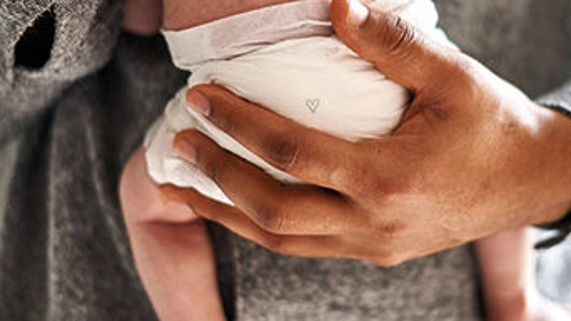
(1) Please report the distance between the lens and the white disposable diaper seen at (282, 79). I need it in inches. Return JSON.
Solution: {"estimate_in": 20.7}
